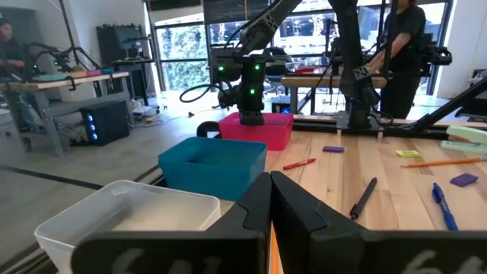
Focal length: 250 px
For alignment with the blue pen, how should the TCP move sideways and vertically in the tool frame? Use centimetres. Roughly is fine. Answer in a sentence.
Move 30 cm right and 17 cm down to align with the blue pen.
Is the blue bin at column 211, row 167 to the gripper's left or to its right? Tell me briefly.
Hmm, left.
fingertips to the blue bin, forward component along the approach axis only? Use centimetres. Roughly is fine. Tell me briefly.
Approximately 27 cm.
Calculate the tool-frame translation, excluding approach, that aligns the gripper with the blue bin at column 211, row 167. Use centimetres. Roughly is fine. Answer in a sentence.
To line the gripper up with the blue bin at column 211, row 167 in its own frame, it should move 7 cm left and 13 cm down.
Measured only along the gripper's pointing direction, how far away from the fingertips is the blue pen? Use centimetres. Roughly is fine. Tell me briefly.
Around 24 cm to go.
